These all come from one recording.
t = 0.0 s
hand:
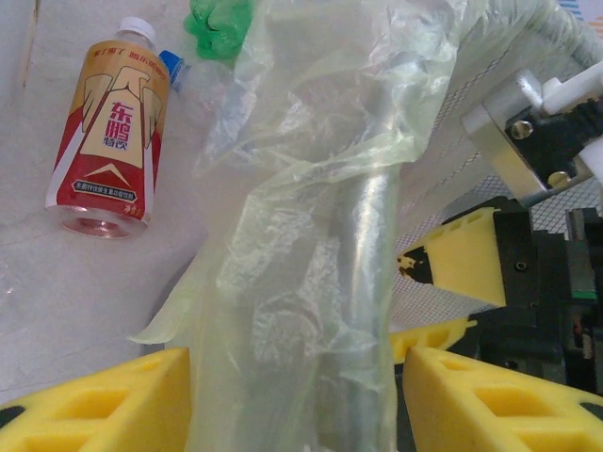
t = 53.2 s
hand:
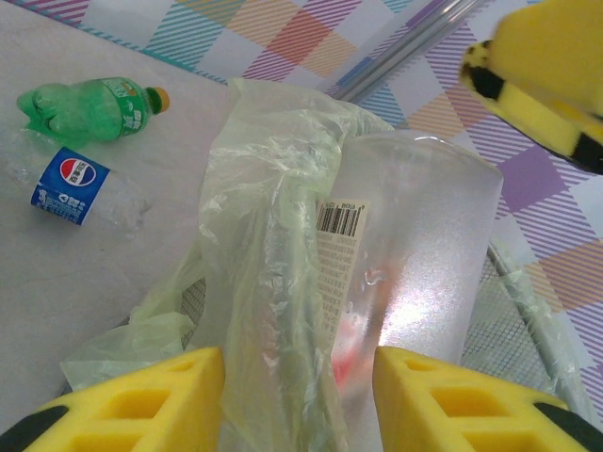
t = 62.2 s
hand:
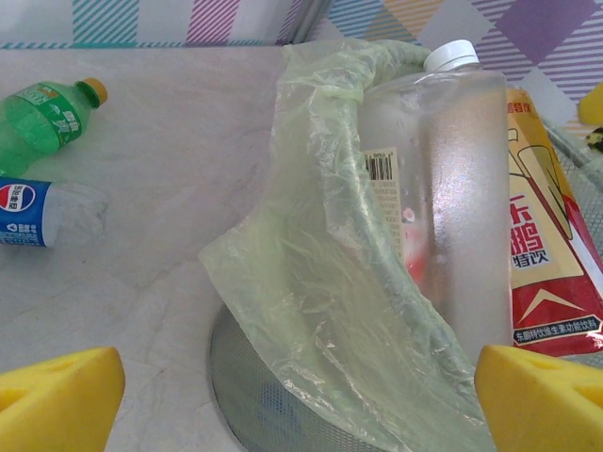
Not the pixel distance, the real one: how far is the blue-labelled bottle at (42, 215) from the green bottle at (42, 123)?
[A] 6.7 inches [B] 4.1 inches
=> [B]
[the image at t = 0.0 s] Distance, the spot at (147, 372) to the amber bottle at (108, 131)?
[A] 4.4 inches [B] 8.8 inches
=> [B]
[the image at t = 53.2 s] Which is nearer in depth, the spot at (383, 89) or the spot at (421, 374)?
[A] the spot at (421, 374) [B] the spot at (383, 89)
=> [A]
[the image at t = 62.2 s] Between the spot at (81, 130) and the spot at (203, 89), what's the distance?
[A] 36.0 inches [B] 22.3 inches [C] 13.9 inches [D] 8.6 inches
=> [D]
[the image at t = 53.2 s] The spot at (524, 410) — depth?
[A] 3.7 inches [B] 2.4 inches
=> [B]
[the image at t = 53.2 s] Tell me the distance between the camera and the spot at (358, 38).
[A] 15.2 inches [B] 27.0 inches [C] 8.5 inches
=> [B]
